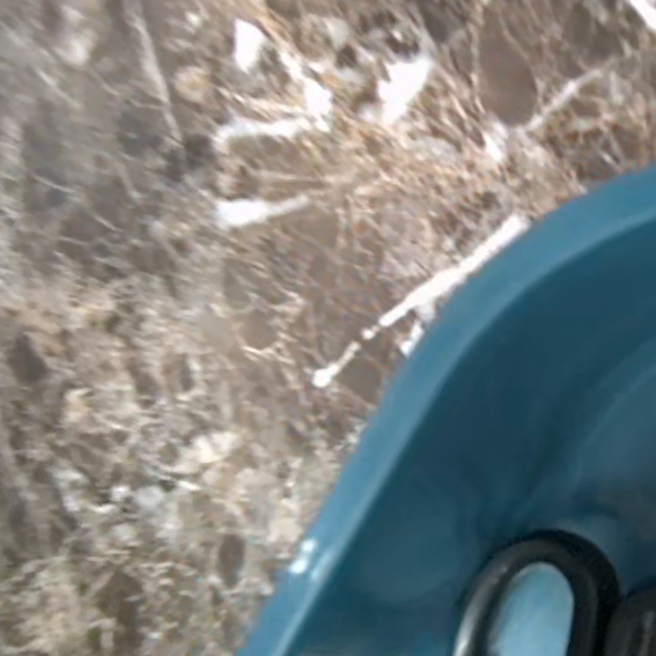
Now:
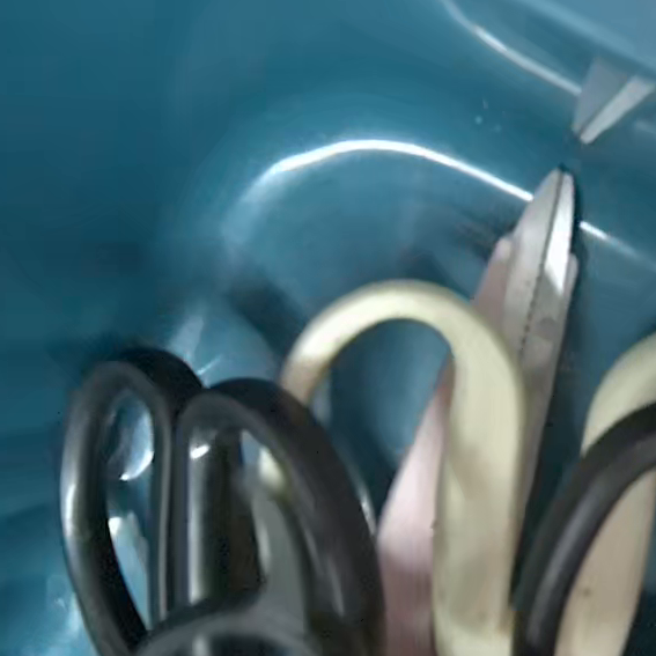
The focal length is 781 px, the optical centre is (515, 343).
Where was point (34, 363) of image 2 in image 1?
[469, 540]
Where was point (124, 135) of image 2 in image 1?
[596, 352]
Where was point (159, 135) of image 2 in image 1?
[611, 351]
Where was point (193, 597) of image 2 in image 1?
out of view
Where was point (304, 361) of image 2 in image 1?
out of view
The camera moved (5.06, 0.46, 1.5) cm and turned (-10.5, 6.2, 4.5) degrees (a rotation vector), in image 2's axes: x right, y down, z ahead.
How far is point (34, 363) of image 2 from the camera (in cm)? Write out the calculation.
Match in image 1: (469, 540)
Lens distortion: small, but non-square pixels can throw off triangulation
Depth by eye ≈ 11.4 cm
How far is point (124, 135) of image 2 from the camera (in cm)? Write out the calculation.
Match in image 1: (596, 352)
Lens distortion: small, but non-square pixels can throw off triangulation
Depth by eye ≈ 10.3 cm
